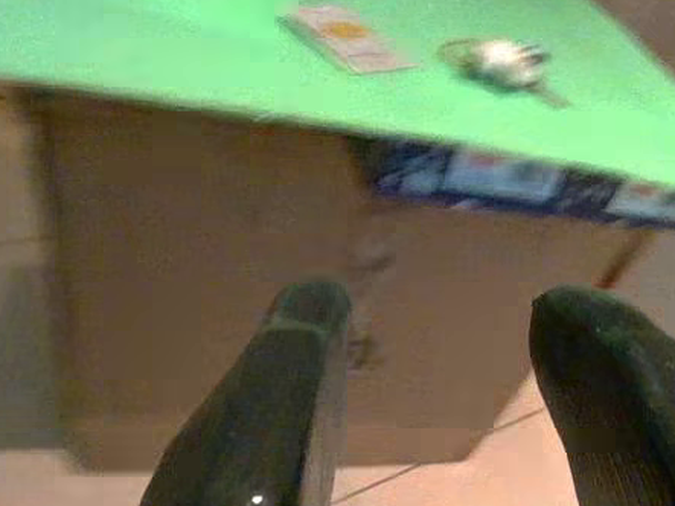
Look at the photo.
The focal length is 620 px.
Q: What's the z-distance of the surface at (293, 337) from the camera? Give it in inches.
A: 3.0 in
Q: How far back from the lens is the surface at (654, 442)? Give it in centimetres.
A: 6.1 cm
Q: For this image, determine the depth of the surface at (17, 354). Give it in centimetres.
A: 89.2 cm
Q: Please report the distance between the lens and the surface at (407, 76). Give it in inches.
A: 17.7 in
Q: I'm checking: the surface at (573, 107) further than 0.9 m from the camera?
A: No
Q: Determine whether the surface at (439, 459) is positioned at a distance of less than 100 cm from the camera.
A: Yes
